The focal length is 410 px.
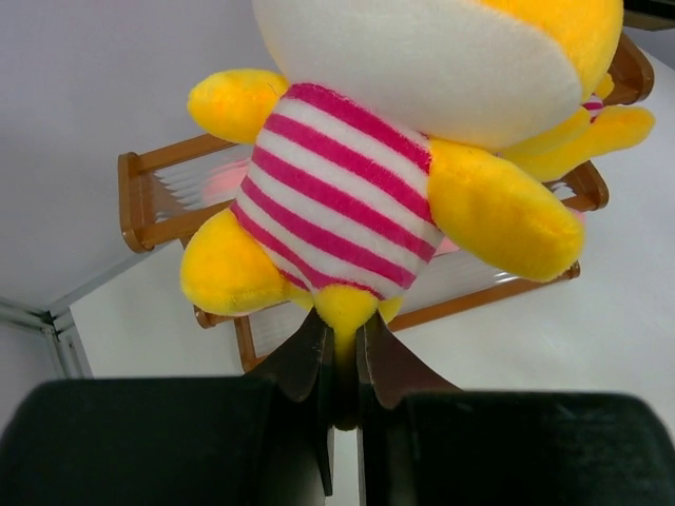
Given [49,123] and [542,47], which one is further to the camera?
[49,123]

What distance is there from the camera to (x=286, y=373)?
79mm

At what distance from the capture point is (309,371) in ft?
0.27

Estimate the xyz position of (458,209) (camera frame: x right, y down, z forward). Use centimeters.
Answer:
(3.2, -1.2, 11.4)

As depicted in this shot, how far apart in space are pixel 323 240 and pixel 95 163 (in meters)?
0.56

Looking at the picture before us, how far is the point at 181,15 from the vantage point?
46.8 centimetres

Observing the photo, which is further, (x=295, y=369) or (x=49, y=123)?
(x=49, y=123)

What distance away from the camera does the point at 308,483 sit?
61mm

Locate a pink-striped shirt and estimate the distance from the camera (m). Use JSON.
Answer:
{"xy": [338, 200], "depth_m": 0.113}

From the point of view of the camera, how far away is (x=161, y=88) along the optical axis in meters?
0.52

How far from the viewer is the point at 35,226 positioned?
57.5 centimetres

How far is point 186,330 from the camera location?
0.64 meters

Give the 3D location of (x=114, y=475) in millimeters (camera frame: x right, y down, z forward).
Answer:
(-17, 16, 30)

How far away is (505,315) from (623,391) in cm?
17.1

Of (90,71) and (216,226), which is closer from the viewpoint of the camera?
(216,226)

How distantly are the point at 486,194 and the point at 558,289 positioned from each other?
0.56 metres

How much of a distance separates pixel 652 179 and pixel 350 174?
723 millimetres

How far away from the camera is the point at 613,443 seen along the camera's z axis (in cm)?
3.1
